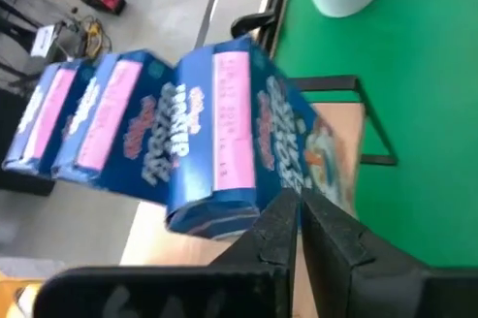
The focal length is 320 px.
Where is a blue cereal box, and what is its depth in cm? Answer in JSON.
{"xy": [63, 83], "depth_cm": 18.4}
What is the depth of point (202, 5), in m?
2.053
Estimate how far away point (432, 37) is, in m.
0.367
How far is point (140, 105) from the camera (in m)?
0.156
